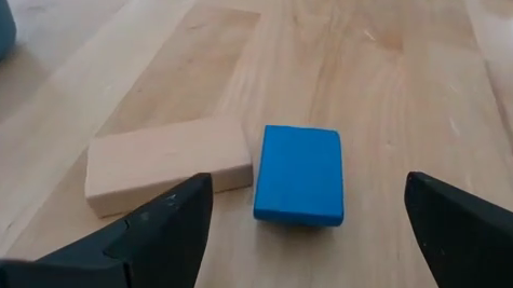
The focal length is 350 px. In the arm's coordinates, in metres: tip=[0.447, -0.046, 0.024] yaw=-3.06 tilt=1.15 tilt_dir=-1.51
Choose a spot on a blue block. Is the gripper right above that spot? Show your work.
Blue block: at (298, 197)
Going straight down, the gripper lands at: (304, 203)
Gap right in the picture ~ -0.002 m
Gap up in the picture ~ 0.002 m
Picture right, in the arm's axes = (cos(yaw), sin(yaw)) = (cos(-3.06), sin(-3.06)) = (-0.997, -0.082)
Picture up, in the arm's axes = (-sin(yaw), cos(yaw)) = (0.082, -0.997)
Move = gap right * picture right + gap up * picture up = -0.002 * (-0.997, -0.082) + 0.002 * (0.082, -0.997) = (0.002, -0.002) m
New position = tip + move = (0.447, -0.046) + (0.002, -0.002) = (0.449, -0.048) m
Distance to move = sqrt(0.002**2 + (-0.002)**2) = 0.003 m
Lined up (within 0.02 m)? 0.003 < 0.02, so yes
